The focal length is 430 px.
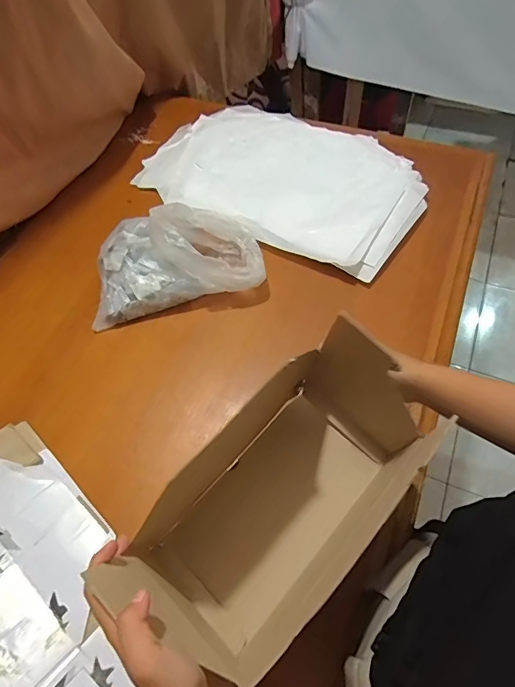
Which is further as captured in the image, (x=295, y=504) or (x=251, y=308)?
(x=251, y=308)

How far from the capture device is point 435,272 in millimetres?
709

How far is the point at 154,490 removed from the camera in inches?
21.03

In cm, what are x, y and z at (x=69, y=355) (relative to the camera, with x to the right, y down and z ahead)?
(-29.2, 1.8, 66.9)

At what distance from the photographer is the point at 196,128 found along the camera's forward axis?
0.913 metres

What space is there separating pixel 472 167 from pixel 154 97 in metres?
0.732

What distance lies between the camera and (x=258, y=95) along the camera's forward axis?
73.89 inches

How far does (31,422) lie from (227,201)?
1.574 ft

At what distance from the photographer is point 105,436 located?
58.8 cm

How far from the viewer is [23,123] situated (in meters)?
0.732

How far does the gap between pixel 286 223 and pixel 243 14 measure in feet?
2.513

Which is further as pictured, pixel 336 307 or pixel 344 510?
pixel 336 307

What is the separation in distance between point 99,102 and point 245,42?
578 mm

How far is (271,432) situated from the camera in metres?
0.562

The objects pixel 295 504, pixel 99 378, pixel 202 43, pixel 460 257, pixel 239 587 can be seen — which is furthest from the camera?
pixel 202 43

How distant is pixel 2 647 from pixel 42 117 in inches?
30.34

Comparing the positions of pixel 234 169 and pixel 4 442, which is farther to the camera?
pixel 234 169

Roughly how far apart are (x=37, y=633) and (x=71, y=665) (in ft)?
0.158

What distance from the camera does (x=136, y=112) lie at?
101.8cm

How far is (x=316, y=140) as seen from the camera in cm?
87.4

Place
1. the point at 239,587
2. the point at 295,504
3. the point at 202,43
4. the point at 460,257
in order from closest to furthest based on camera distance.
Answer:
the point at 239,587, the point at 295,504, the point at 460,257, the point at 202,43

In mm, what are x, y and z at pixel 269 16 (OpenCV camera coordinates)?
(34, -912, 1205)

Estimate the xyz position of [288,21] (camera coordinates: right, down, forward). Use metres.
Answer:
(0.078, -0.812, 1.089)
